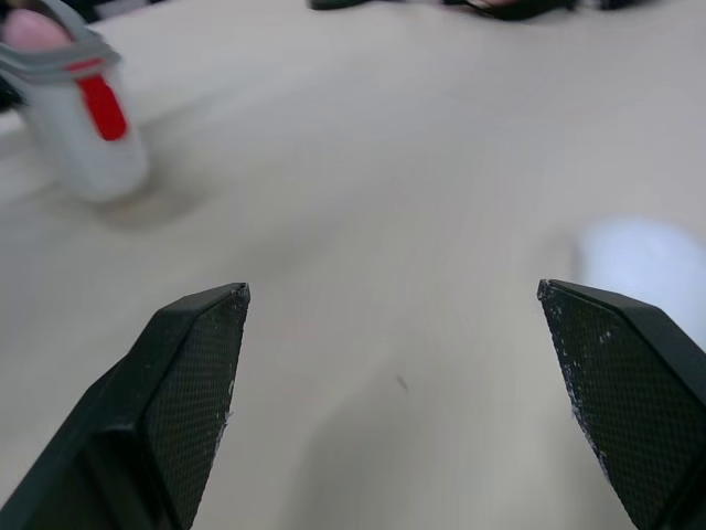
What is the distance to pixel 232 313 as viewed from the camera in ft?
0.293

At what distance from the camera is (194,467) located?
2.71 inches

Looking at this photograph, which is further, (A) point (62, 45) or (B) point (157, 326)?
(A) point (62, 45)

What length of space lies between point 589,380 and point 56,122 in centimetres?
23.2

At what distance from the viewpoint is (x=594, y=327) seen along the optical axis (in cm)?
7.9

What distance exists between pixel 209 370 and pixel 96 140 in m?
0.181

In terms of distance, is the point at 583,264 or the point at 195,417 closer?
the point at 195,417

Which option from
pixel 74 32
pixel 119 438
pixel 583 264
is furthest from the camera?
pixel 74 32

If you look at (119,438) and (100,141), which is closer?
(119,438)

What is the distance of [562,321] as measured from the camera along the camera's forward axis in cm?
9.2

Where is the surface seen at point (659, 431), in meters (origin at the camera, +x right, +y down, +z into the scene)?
(0.045, 0.024, 0.062)

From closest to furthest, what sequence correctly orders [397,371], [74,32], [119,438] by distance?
[119,438] < [397,371] < [74,32]

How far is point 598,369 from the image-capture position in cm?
7.8

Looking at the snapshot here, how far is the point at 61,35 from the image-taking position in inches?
7.52

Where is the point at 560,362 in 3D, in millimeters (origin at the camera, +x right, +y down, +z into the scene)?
(45, 21, 95)

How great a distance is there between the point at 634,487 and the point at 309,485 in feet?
0.187

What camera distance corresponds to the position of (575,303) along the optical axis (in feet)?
0.282

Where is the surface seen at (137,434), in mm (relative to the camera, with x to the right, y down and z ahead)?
(-28, 21, 56)

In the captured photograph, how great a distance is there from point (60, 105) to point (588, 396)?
0.231 metres

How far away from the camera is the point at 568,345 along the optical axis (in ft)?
0.294

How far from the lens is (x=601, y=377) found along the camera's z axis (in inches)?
3.04

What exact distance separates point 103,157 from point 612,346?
22.7cm
